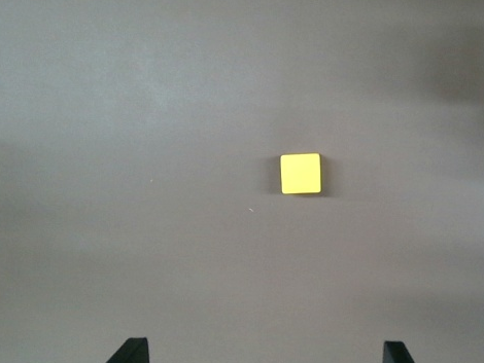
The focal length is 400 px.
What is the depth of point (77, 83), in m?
0.560
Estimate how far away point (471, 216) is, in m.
0.550
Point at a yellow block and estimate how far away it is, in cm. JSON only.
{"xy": [301, 169], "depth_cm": 50.6}
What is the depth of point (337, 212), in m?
0.562
